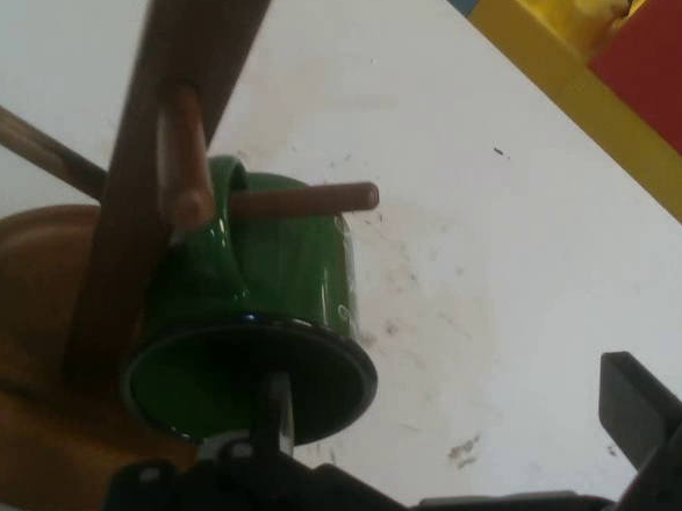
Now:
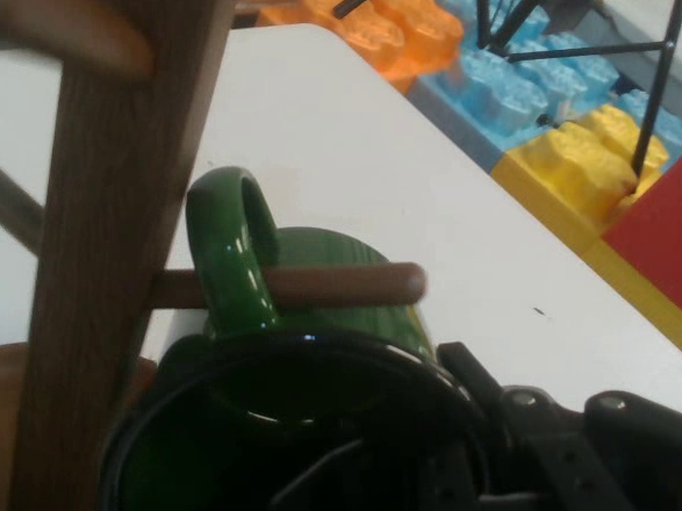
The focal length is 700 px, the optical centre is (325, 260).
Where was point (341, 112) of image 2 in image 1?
out of view
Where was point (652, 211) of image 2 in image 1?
[635, 38]
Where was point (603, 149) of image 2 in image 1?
out of view
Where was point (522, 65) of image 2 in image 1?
out of view
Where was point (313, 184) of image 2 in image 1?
[282, 37]
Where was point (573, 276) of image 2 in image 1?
[536, 115]
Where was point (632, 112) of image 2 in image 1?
out of view
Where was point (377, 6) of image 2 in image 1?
out of view
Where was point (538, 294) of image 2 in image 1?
[500, 135]
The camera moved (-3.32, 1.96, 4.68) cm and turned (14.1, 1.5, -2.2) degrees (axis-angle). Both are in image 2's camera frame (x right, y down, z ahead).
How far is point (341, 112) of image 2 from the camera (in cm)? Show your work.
In image 1: out of view, so can't triangulate
Estimated depth ≈ 57.3 cm
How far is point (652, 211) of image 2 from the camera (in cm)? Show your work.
In image 1: (635, 38)
Lens distortion: small
Without the rotation = (635, 38) rotated by (-14.1, -1.5, 2.2) degrees = (605, 229)
Disparity in x = 605 - 652 = -47 px
Pixels from centre = 605 - 325 = 280 px
Depth = (focal length · move right - pixels from centre · move ahead) / disparity = (700 · (-3.32) - 280 · 4.68) / (-47) = (-2324 - 1310.4) / (-47) = -3634.4 / (-47) = 77.3 cm
